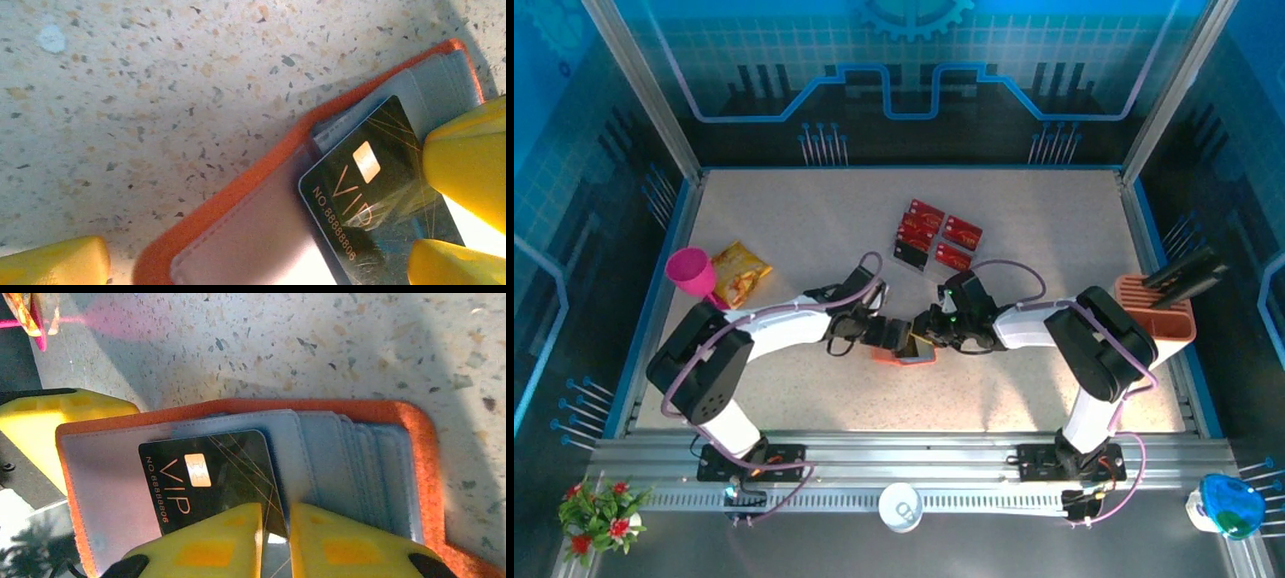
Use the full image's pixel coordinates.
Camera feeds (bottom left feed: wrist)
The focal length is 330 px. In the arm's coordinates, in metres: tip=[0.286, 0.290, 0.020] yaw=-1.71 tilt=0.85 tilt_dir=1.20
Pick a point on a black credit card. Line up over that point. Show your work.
Black credit card: pixel (216, 477)
Spot straight below the gripper: (276, 520)
Offset right in the image ~ -0.020 m
Offset up in the image ~ 0.008 m
Image right, in the arm's axes = (cos(yaw), sin(yaw)) = (cos(-1.71), sin(-1.71)) = (-0.139, -0.990)
Image up, in the arm's axes = (-sin(yaw), cos(yaw)) = (0.990, -0.139)
Move = offset right * image right + offset up * image up = -0.020 * (-0.139, -0.990) + 0.008 * (0.990, -0.139) = (0.011, 0.019) m
Goal = tip + move = (0.286, 0.290) + (0.011, 0.019) = (0.297, 0.309) m
Distance to move = sqrt(0.011**2 + 0.019**2) = 0.022 m
Lined up before the move (within 0.02 m)? 0.022 >= 0.02, so no
